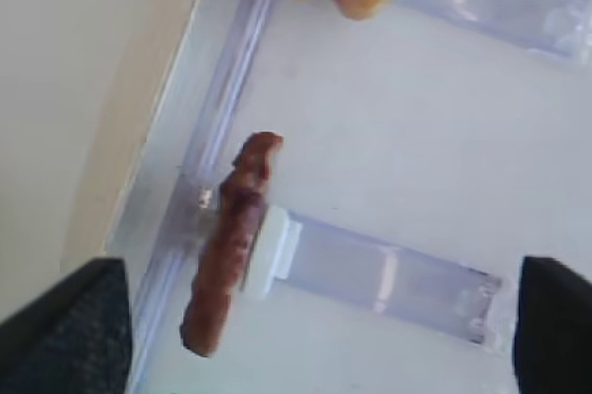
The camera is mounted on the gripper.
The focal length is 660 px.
**Question:** Tell me the distance from the viewpoint to the spare meat patty seen at (227,247).
**Answer:** 22.5 centimeters

**Question:** My fingers vs the spare meat patty seen at (227,247): how far apart, left to right?
**Answer:** left by 3.2 centimeters

